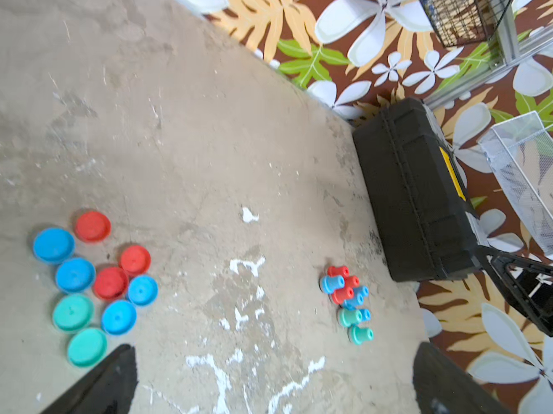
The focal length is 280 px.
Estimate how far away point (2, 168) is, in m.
0.219
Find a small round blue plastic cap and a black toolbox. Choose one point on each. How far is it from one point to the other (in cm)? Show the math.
Small round blue plastic cap: pixel (52, 247), depth ~ 22.0 cm
Black toolbox: pixel (425, 216), depth ~ 60.9 cm
Offset across the image ~ 49.4 cm
Depth offset = 60.9 - 22.0 = 38.9 cm
Total distance = sqrt(offset across the image**2 + depth offset**2) = sqrt(49.4**2 + 38.9**2) = 62.9 cm
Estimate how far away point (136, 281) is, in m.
0.256
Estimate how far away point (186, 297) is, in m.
0.289
